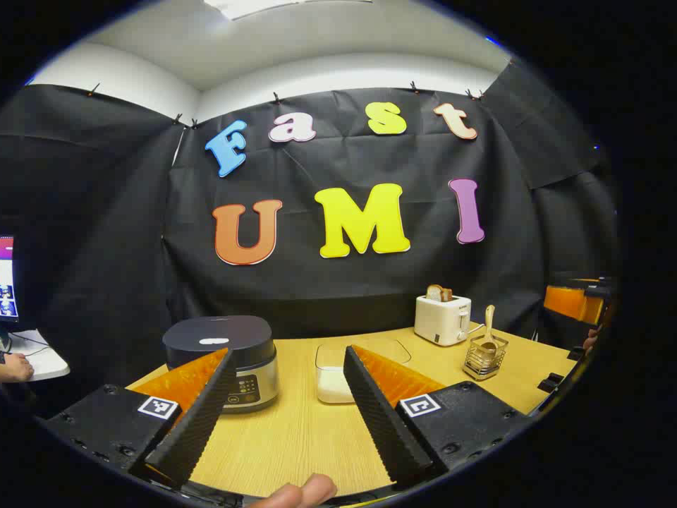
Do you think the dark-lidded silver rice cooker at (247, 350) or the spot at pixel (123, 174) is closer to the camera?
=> The dark-lidded silver rice cooker at (247, 350)
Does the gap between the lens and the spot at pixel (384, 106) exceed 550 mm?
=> Yes
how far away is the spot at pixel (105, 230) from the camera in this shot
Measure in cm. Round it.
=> Roughly 51 cm
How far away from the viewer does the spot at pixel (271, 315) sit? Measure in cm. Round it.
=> Roughly 77 cm
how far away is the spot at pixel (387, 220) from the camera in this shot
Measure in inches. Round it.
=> Roughly 30 in
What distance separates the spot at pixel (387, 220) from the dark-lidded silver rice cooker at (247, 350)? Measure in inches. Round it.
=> Roughly 26 in
